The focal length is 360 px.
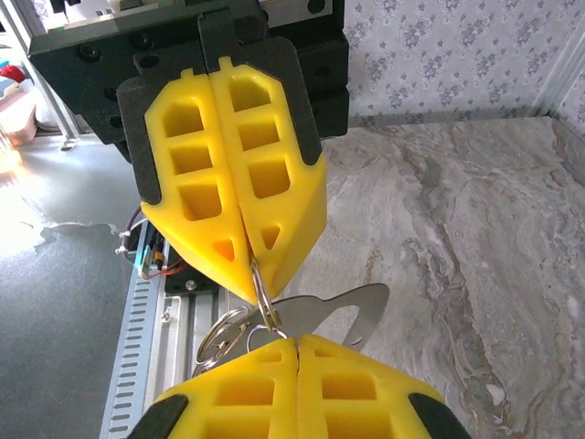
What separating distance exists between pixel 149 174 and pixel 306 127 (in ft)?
0.15

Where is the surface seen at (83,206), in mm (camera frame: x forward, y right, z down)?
(572, -339, -22)

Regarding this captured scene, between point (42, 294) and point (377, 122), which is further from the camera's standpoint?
point (377, 122)

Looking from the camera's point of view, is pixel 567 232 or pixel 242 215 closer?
pixel 242 215

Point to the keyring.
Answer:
[261, 294]

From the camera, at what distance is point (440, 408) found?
5.9cm

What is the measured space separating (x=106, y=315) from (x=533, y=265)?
0.59 m

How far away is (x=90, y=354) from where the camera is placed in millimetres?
414

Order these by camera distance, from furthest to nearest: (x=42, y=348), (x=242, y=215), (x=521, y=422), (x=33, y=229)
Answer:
(x=33, y=229) > (x=42, y=348) > (x=521, y=422) > (x=242, y=215)

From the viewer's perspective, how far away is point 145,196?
0.312ft

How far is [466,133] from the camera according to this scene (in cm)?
72.9

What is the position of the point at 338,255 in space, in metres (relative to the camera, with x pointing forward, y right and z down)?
(0.515, 0.065, 0.051)

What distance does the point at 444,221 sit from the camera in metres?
0.56

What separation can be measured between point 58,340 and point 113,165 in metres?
0.33

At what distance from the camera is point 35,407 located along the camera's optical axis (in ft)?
1.23

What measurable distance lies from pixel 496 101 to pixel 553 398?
2.131 ft

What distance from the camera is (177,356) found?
0.41m

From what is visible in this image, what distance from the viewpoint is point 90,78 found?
0.375 ft
